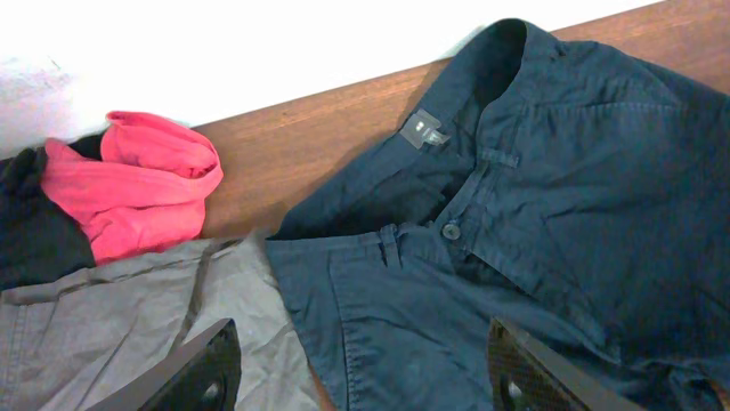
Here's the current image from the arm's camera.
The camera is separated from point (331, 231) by 37.4cm.
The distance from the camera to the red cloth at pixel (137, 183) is 39.3cm.
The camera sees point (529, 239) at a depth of 34.7cm.
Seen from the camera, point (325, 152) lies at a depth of 41.8cm.
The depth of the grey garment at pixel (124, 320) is 34.7cm.
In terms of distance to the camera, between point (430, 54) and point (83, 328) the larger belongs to point (430, 54).
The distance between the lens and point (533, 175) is 35.8cm.
